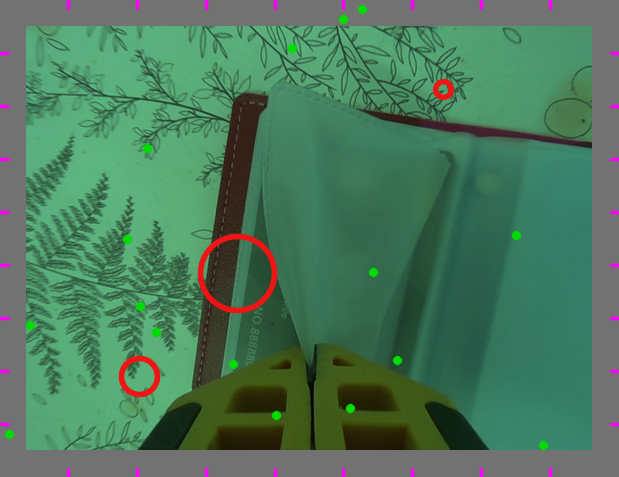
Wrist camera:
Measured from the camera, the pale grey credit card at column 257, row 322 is 0.12 m away.
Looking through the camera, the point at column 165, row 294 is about 0.13 m away.
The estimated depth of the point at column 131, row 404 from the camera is 0.14 m.
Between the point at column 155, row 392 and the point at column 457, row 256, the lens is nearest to the point at column 457, row 256.
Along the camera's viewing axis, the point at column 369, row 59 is 0.10 m out.
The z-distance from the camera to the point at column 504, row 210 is 0.10 m.
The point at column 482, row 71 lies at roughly 0.10 m from the camera.
